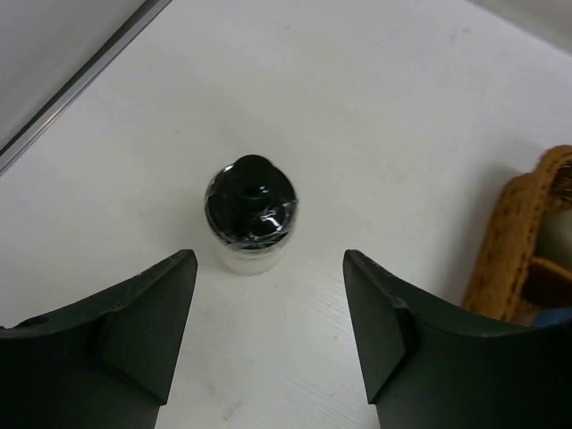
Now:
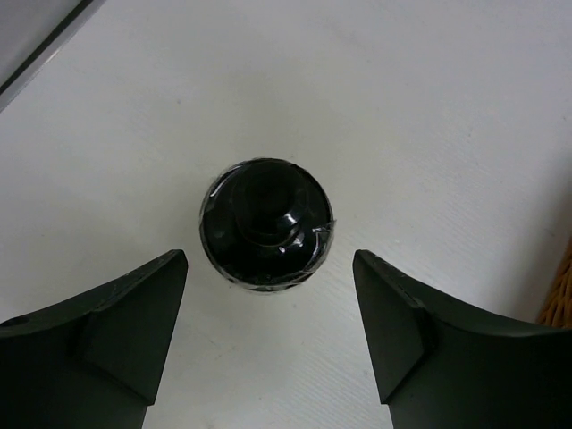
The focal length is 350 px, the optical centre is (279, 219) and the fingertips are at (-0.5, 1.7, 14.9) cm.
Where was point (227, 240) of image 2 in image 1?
[225, 214]
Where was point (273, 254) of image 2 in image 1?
[257, 220]
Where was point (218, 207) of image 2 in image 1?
[218, 191]
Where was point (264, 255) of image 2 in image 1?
[251, 220]
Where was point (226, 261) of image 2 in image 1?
[225, 227]
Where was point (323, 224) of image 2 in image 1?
[290, 201]
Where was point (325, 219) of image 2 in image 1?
[291, 198]
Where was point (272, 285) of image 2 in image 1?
[257, 243]
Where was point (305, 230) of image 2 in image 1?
[278, 205]
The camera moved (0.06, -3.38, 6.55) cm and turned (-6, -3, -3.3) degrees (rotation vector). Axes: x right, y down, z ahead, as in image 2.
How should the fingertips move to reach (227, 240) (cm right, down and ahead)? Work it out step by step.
In image 1: (225, 214)
Lens distortion: small
Corrected for the turn = (225, 214) rotated by (6, 3, 3.3) degrees = (245, 175)
Parallax in y = 175 - 240 = -65 px
Pixels from centre = 175 - 219 = -44 px
Depth = (focal length * move down - pixels from centre * move ahead) / parallax = (350 * (-3.38) - (-44) * 6.55) / (-65) = (-1183 - (-288.2)) / (-65) = -894.8 / (-65) = 13.8 cm
Right of the camera = (x - centre x) * depth / focal length = (227 - 279) * 13.8 / 350 = -2.1 cm
Down from the camera = (y - centre y) * depth / focal length = (240 - 219) * 13.8 / 350 = 0.8 cm
Offset = (right, down, depth) - fingertips = (-2.1, 0.8, 13.8) - (-0.5, 1.7, 14.9) = (-1.6, -0.9, -1.1) cm
Between the fingers? maybe
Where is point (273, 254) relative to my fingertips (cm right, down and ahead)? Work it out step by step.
In image 1: (257, 220)
Lens distortion: small
Corrected for the turn = (257, 220) rotated by (6, 3, 3.3) degrees = (276, 183)
Parallax in y = 183 - 254 = -71 px
Pixels from centre = 183 - 219 = -36 px
Depth = (focal length * move down - pixels from centre * move ahead) / parallax = (350 * (-3.38) - (-36) * 6.55) / (-71) = (-1183 - (-235.8)) / (-71) = -947.2 / (-71) = 13.3 cm
Right of the camera = (x - centre x) * depth / focal length = (273 - 279) * 13.3 / 350 = -0.2 cm
Down from the camera = (y - centre y) * depth / focal length = (254 - 219) * 13.3 / 350 = 1.3 cm
Offset = (right, down, depth) - fingertips = (-0.2, 1.3, 13.3) - (-0.5, 1.7, 14.9) = (0.3, -0.4, -1.6) cm
Between the fingers? maybe
